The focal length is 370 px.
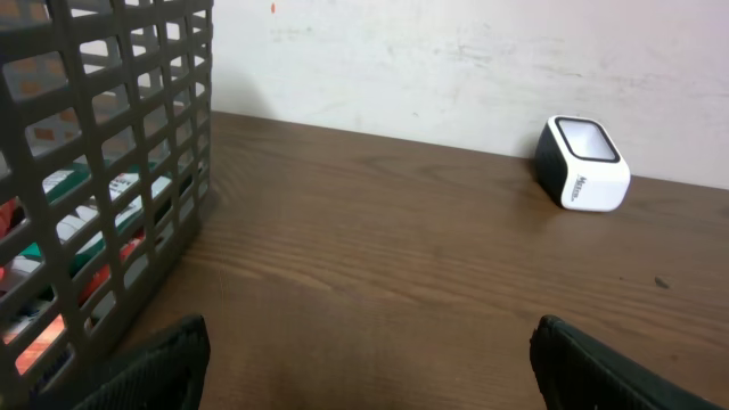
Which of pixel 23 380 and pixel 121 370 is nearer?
pixel 121 370

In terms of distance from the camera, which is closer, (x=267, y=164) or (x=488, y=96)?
(x=267, y=164)

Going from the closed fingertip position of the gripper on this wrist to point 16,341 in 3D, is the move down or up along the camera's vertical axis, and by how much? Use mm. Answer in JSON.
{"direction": "down", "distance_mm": 21}

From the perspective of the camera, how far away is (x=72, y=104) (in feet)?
0.50

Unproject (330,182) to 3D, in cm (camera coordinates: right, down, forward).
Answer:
(-4.7, -2.9, 46.8)

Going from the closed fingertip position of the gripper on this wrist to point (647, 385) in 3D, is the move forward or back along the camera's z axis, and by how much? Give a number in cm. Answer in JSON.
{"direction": "back", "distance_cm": 3.5}

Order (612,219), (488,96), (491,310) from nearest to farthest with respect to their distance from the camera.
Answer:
1. (491,310)
2. (612,219)
3. (488,96)

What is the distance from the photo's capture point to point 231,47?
1.808ft

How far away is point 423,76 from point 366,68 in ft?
0.28

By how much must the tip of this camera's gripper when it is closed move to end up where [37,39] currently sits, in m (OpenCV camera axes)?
(-0.119, -0.094, 0.038)

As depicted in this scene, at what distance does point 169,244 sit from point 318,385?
6.70 inches

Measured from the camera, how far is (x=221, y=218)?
0.38 metres

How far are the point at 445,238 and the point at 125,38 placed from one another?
12.66 inches

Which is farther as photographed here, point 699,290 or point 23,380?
point 699,290

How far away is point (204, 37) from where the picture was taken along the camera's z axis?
0.27 m

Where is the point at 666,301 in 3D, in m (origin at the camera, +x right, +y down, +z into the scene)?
(0.291, 0.093, 0.356)

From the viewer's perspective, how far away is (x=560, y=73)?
1.739 feet

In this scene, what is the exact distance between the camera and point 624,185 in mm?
462

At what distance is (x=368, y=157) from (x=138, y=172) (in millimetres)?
344

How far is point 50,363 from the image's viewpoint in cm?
17.3

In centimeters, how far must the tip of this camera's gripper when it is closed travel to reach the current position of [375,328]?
20.5

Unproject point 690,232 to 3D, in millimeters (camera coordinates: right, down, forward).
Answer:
(416, 35, 471)

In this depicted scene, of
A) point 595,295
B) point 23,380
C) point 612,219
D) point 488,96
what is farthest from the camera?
point 488,96

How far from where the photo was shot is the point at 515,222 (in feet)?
1.45

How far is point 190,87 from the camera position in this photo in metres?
0.27

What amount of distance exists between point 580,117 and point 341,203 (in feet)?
1.32

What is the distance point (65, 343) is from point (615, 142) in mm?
693
